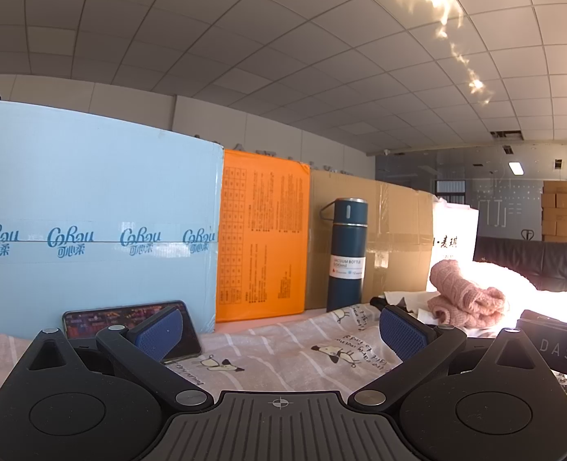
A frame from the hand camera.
Input: Please tell me the depth of the light blue box located at column 85, row 219 as seen from the camera. Answer in inches. Return JSON.
Output: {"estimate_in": 10.8}
Input: How far apart, point to point, are the light blue box located at column 85, row 219 and the dark blue vacuum bottle located at column 346, row 254, in inches? Return JSON.
Output: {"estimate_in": 16.7}
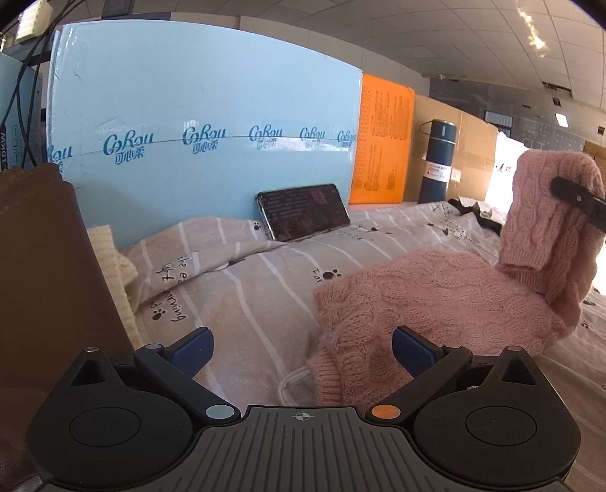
Input: Please tell me the depth of the cardboard located at column 474, row 151 as seen from the camera. Answer in inches. Return JSON.
Output: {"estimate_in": 27.3}
Input: How far apart, point to point, are the cream knit located at column 114, row 261 and the cardboard located at column 474, row 151, in inches? Return JSON.
Output: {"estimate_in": 35.2}
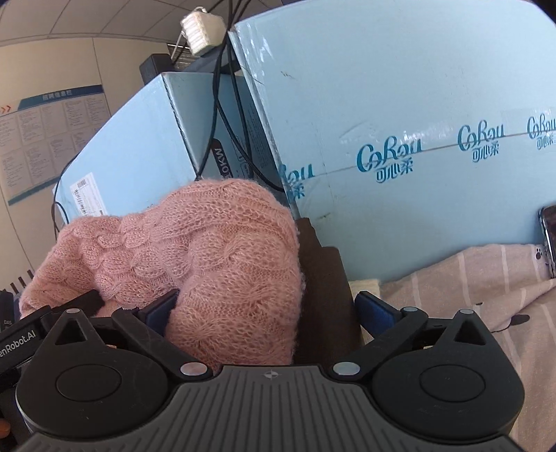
Input: Please tell me the depth of pixel column 348, row 142 as seen from the camera. Answer in inches. Return JSON.
Output: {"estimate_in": 7.0}
Input: How far apart, point to point, are pixel column 136, row 26 and pixel column 476, row 229, in inches? Return JSON.
Output: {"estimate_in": 124.7}
